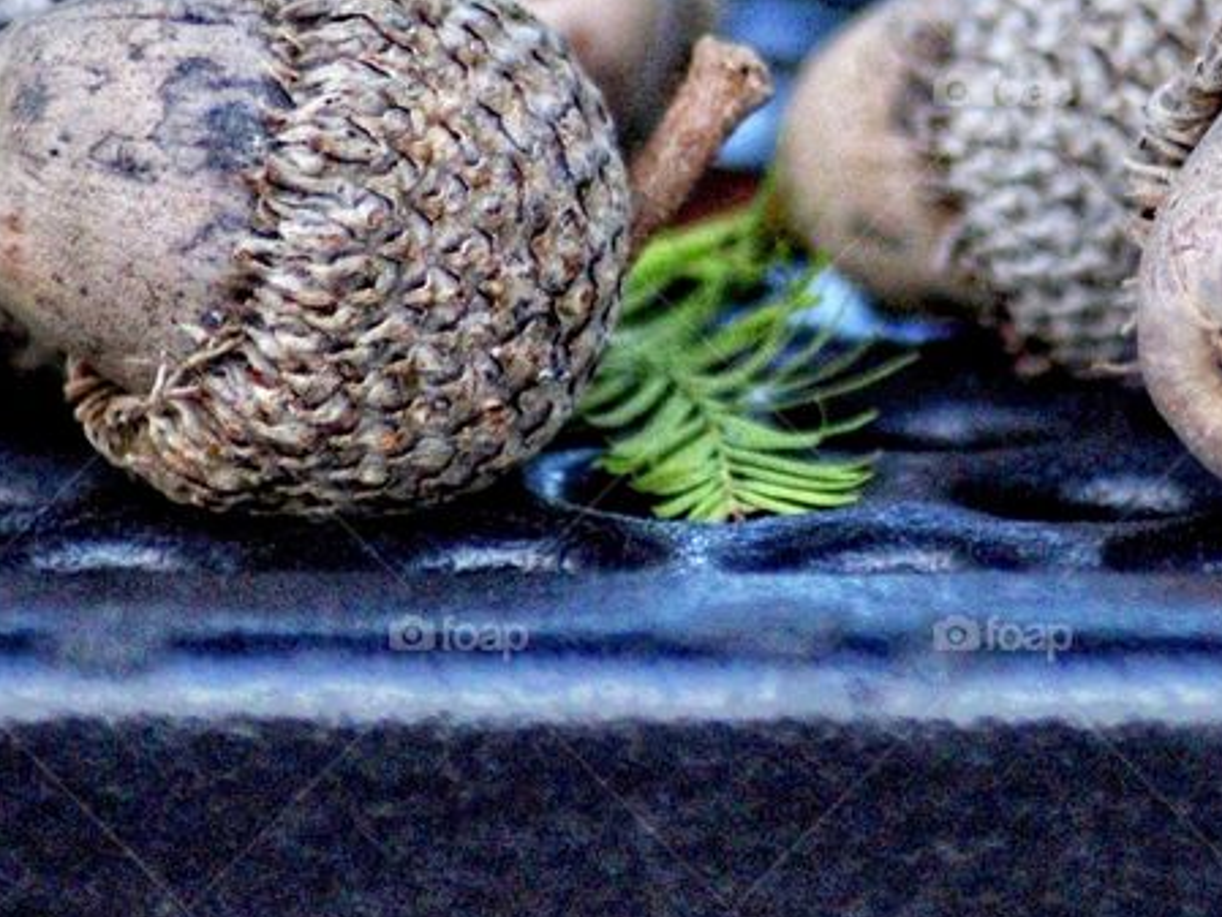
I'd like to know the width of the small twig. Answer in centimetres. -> roughly 0.3 cm
